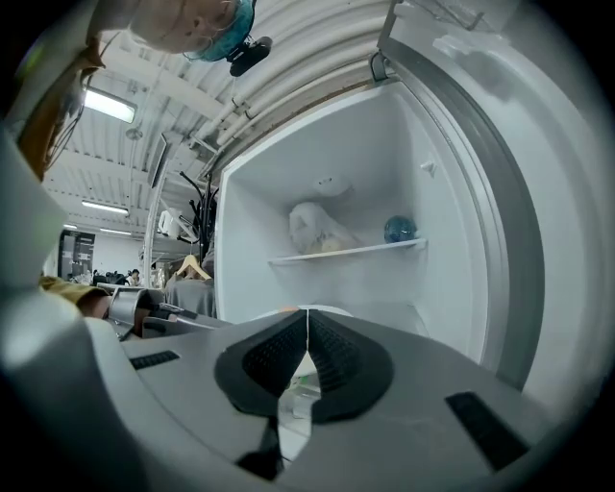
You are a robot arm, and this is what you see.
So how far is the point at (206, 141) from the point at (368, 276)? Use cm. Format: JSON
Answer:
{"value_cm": 197.4}
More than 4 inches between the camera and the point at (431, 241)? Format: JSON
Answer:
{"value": true}
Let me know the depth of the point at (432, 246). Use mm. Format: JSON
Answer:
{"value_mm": 214}
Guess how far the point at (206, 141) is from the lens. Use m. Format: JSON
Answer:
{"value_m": 1.218}
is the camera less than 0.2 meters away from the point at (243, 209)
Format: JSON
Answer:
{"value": false}
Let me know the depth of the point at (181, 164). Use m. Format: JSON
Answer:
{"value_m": 1.402}
